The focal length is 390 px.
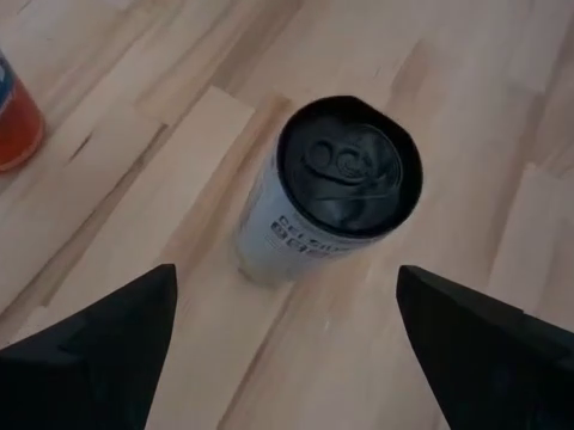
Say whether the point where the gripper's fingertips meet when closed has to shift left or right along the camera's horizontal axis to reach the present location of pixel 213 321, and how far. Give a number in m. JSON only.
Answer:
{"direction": "left", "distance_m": 0.053}

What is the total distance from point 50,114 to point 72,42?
0.212ft

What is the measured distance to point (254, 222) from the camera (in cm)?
17.6

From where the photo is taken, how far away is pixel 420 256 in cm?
31.4

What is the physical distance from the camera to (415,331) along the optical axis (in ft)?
0.329

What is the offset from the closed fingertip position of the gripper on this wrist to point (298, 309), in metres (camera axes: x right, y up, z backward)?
(0.005, -0.047, -0.167)

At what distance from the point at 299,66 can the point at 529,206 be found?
237 millimetres

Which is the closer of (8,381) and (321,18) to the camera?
(8,381)

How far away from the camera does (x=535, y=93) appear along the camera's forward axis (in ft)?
1.306

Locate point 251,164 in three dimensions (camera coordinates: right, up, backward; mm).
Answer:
(-28, 39, -299)

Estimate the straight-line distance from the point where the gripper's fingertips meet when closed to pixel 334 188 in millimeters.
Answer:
41

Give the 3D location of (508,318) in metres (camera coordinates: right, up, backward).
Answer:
(0.043, -0.020, -0.077)

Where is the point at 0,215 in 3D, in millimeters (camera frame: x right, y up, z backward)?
(-190, 0, -242)

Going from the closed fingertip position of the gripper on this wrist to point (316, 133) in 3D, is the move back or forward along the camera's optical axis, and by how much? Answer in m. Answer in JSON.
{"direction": "forward", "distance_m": 0.028}

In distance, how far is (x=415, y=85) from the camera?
36.3 cm

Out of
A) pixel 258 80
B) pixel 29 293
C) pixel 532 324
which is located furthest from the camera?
pixel 258 80

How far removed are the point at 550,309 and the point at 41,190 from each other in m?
0.404

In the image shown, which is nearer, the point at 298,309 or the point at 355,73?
the point at 298,309

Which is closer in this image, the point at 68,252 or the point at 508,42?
the point at 68,252

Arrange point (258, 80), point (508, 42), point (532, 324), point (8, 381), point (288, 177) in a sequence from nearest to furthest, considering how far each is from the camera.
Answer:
point (8, 381) → point (532, 324) → point (288, 177) → point (258, 80) → point (508, 42)

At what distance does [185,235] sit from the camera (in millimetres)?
271

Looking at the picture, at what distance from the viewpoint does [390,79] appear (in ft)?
1.176

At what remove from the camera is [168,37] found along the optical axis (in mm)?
313

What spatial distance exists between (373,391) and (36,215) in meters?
0.262

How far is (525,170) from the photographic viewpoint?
0.366 meters

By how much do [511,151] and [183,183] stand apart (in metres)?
0.297

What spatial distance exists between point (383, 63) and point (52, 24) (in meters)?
0.281
